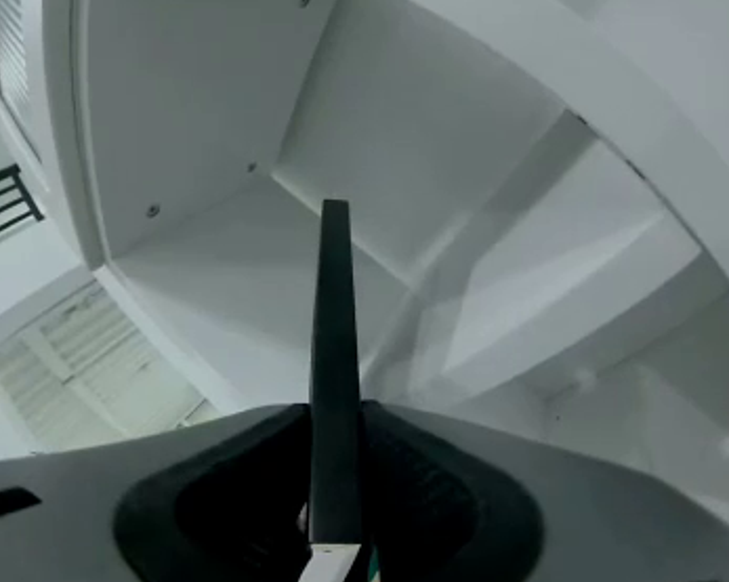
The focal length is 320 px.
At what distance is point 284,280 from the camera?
0.314 meters

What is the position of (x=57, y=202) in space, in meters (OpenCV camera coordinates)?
(-0.254, -0.066, 0.189)

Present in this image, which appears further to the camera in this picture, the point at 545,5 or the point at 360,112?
the point at 360,112

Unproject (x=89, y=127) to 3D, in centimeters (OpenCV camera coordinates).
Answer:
(-16.4, -9.4, 13.4)

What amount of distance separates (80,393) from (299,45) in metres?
3.371

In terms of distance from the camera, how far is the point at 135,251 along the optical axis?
24.7cm

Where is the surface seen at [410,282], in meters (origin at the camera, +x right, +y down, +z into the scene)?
(0.058, -0.010, 0.397)

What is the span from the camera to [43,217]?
1.440 m

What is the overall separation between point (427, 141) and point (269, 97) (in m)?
0.160

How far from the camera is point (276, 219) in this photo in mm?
353

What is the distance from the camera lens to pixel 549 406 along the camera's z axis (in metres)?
0.387

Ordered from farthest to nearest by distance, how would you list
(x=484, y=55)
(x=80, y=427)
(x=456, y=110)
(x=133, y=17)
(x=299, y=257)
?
(x=80, y=427), (x=299, y=257), (x=456, y=110), (x=484, y=55), (x=133, y=17)

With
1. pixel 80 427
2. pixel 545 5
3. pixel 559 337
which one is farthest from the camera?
pixel 80 427

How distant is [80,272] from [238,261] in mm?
1902

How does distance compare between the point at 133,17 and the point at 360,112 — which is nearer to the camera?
the point at 133,17

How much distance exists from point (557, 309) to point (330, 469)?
3.38 inches

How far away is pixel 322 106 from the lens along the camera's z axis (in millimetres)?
306

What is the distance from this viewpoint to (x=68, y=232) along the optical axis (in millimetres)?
210

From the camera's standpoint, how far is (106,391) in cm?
258.6

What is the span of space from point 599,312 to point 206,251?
304 millimetres

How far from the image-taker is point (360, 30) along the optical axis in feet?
0.791

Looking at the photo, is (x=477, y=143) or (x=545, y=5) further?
(x=477, y=143)

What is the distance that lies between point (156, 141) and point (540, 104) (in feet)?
1.013
